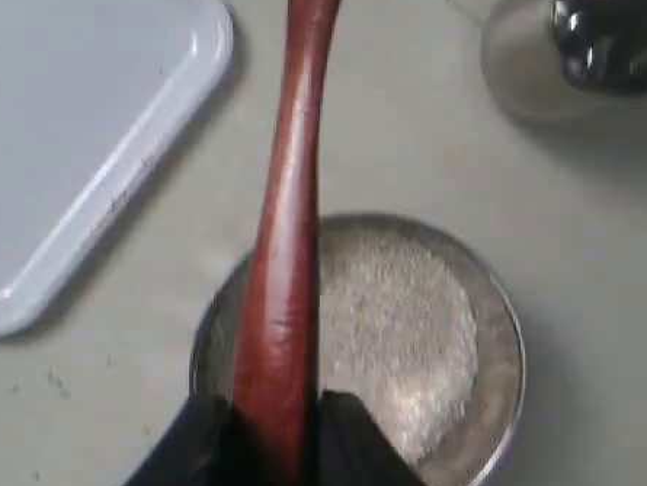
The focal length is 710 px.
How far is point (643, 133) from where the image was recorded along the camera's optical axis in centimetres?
37.9

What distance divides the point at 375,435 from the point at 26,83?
278 millimetres

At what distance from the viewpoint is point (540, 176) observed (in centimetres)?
36.9

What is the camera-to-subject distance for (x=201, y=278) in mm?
337

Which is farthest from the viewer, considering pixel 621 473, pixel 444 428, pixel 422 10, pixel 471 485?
pixel 621 473

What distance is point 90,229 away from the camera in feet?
1.051

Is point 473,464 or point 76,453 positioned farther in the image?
point 76,453

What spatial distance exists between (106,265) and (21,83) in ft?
0.296

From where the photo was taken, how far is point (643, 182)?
0.380 meters

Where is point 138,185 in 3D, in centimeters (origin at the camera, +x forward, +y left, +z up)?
(32.5, 8.5, 2.6)

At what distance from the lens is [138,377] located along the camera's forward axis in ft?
1.092

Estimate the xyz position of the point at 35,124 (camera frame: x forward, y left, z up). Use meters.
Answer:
(0.320, 0.130, 0.054)

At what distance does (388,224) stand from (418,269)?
0.026m

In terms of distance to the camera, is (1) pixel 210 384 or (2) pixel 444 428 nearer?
(1) pixel 210 384

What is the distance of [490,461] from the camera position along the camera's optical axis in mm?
299

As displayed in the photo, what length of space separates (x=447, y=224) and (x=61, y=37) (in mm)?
202

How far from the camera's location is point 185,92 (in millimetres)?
328

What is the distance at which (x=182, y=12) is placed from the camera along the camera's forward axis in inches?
12.96

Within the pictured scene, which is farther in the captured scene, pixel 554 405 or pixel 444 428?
pixel 554 405

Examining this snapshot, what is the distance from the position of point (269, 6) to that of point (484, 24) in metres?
0.106

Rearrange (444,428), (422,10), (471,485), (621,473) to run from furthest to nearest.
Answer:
(621,473) → (422,10) → (444,428) → (471,485)

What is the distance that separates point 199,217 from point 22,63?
0.105 metres

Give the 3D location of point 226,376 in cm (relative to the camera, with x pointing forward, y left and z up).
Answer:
(30.2, 4.1, -5.7)
